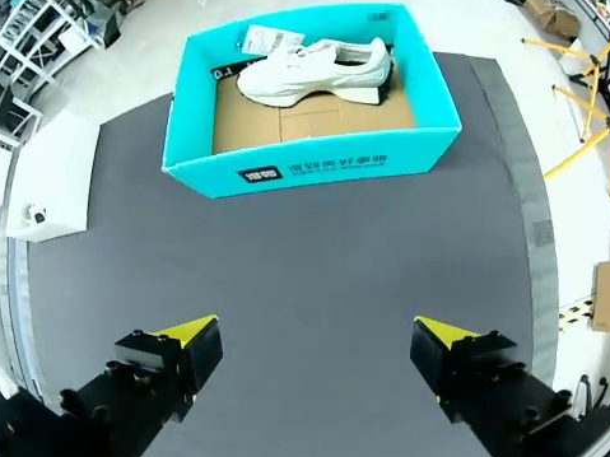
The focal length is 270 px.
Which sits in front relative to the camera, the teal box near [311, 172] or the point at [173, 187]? the teal box near [311, 172]
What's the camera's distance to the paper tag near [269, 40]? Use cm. 41.6cm
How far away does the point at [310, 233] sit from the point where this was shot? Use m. 0.445m
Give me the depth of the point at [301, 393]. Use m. 0.407m
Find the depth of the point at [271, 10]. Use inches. 60.3in
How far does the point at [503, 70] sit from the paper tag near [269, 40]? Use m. 1.786m
